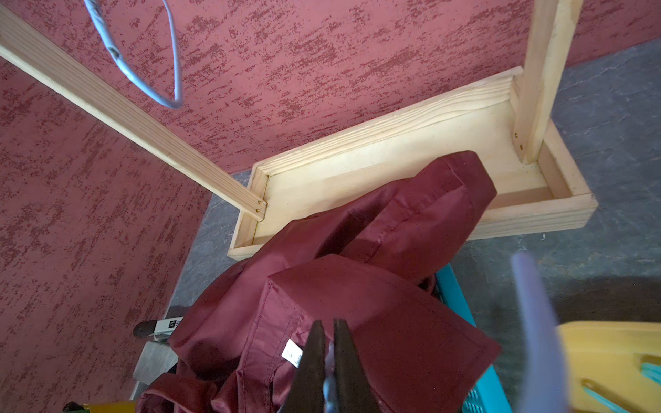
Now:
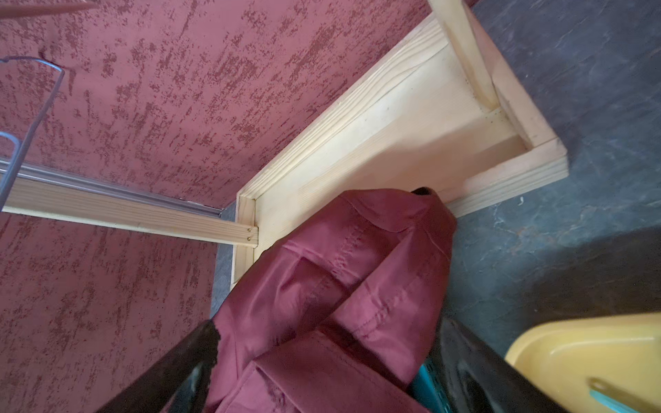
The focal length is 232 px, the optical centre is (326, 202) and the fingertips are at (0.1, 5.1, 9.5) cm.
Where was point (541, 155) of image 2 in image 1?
[576, 202]
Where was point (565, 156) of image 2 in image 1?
[595, 207]
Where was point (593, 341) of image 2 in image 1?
[590, 350]
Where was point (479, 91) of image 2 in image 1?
[529, 144]
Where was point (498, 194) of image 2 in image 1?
[529, 226]
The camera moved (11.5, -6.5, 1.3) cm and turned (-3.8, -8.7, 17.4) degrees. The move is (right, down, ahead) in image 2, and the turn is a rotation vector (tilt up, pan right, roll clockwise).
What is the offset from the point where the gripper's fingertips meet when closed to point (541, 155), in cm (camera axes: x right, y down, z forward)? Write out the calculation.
Same point in image 1: (576, 202)
Lens distortion: small
Corrected for the turn = (576, 202) rotated by (3.8, 8.7, -17.4) degrees = (655, 87)
Shift in x = 655 - 541 = 114 px
Pixels from centre = 655 - 326 = 329 px
Depth = (focal length · move right - pixels from centre · move ahead) / shift = (232 · 11.5 - 329 · 1.3) / 114 = (2668 - 427.7) / 114 = 2240.3 / 114 = 19.7 cm
Right of the camera ≈ 18.3 cm
Down from the camera ≈ -3.6 cm
From the fingertips = (right, down, depth) - fingertips = (18.3, -3.6, 19.7) - (0.1, 5.1, 9.5) = (18.2, -8.7, 10.2) cm
Between the fingers? no
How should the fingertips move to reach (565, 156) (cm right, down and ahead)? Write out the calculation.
Same point in image 1: (595, 207)
Lens distortion: small
Corrected for the turn = (595, 207) rotated by (3.8, 8.7, -17.4) degrees = (684, 85)
Shift in x = 684 - 565 = 119 px
Pixels from centre = 684 - 326 = 358 px
Depth = (focal length · move right - pixels from centre · move ahead) / shift = (232 · 11.5 - 358 · 1.3) / 119 = (2668 - 465.4) / 119 = 2202.6 / 119 = 18.5 cm
Right of the camera ≈ 19.1 cm
Down from the camera ≈ -3.4 cm
From the fingertips = (right, down, depth) - fingertips = (19.1, -3.4, 18.5) - (0.1, 5.1, 9.5) = (19.0, -8.5, 9.0) cm
Between the fingers? no
